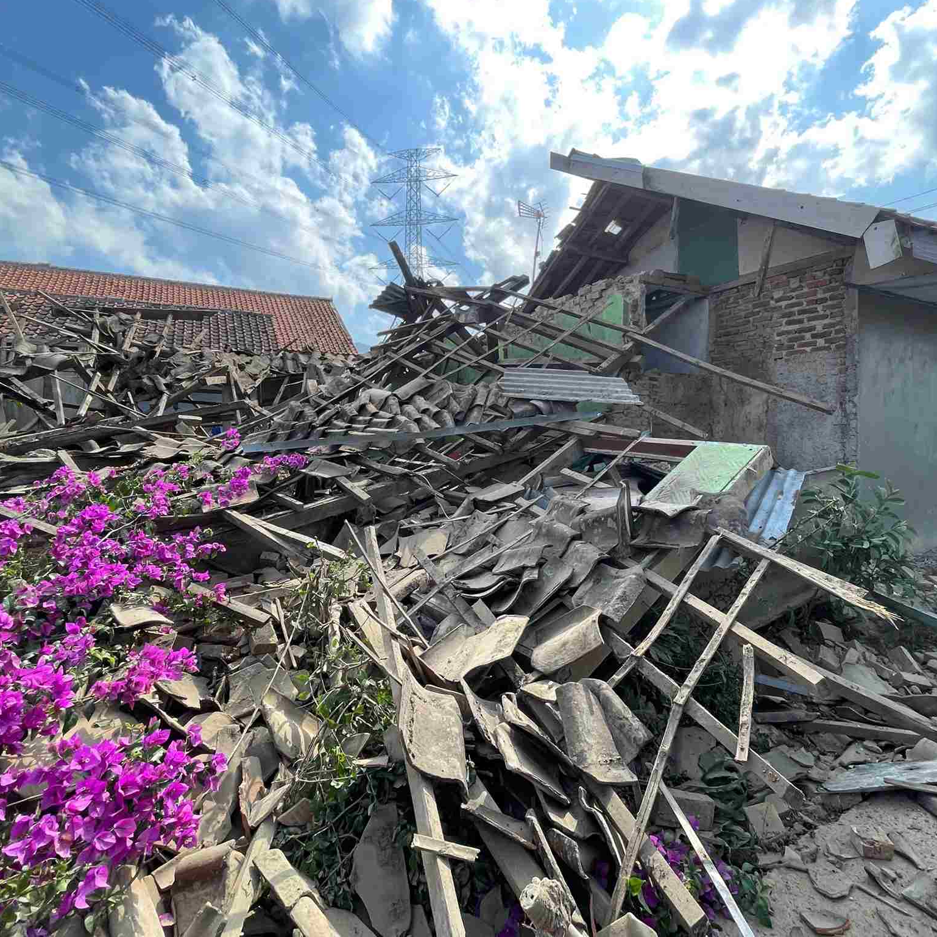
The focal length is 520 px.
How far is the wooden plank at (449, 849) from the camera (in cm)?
182.6
